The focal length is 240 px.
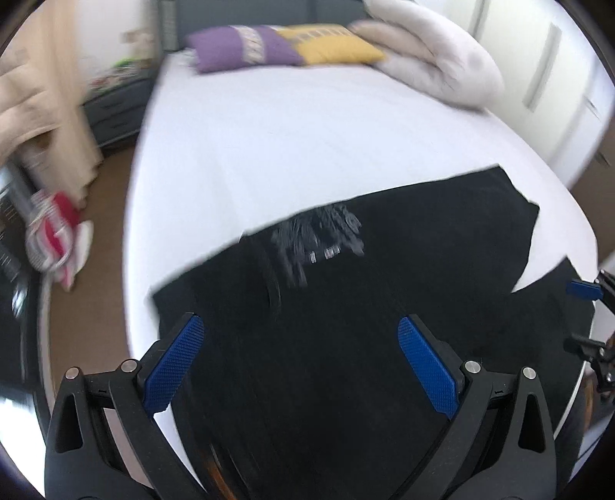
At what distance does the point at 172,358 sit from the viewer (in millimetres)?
76

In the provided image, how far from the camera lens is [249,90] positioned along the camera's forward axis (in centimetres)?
42.9

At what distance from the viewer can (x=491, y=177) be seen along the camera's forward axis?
0.37 metres

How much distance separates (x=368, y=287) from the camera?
207mm

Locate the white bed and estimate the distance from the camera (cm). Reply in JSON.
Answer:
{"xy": [308, 146], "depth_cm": 31.4}

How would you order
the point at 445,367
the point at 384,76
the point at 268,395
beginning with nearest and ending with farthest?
1. the point at 445,367
2. the point at 268,395
3. the point at 384,76

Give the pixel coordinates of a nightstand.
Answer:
[115, 108]

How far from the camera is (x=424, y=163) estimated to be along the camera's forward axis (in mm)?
341

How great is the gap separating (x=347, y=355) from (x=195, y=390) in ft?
0.40

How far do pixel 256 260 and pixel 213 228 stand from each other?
58 millimetres

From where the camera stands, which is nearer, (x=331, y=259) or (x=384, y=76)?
(x=331, y=259)

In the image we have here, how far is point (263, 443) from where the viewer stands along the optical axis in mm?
126

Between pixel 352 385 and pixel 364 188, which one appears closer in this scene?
pixel 352 385

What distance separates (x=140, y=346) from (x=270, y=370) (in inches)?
4.44

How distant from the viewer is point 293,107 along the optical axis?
38.8 centimetres

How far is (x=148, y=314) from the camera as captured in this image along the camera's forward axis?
169mm

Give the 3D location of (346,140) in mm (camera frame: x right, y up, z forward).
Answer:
(68, 174, 338)

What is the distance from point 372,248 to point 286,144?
0.19 m

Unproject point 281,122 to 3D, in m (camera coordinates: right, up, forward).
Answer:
(-0.034, 0.214, 0.348)

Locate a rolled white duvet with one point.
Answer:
[434, 65]
